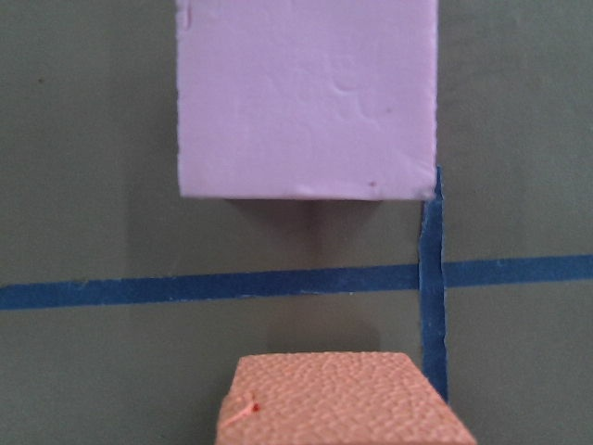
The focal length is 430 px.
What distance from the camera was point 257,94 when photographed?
10.2 cm

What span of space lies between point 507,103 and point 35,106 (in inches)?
6.99

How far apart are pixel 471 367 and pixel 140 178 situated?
14.7 centimetres

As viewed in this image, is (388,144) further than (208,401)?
No

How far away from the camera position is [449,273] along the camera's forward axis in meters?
0.166

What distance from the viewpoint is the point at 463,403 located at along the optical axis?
0.168m

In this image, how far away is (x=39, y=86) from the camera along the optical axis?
16.0 cm

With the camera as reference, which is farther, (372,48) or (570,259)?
(570,259)

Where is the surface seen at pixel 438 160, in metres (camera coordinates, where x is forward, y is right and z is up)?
(0.164, 0.054, 0.024)

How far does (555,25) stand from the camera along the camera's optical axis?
16.2cm

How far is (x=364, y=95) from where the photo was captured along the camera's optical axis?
10.3 cm

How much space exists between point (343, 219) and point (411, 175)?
0.062m

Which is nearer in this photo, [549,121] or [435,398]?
[435,398]

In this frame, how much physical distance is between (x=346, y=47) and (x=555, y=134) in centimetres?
10.7

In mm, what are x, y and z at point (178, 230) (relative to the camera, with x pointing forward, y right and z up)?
(163, -45, -2)

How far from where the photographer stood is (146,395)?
16.6cm

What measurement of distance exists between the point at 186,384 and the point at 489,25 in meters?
0.179

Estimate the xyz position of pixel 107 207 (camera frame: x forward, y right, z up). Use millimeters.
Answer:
(163, -71, 6)

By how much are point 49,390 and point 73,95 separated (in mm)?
113

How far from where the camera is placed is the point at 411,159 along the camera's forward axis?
10.4 centimetres

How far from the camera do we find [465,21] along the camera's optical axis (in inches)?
6.34
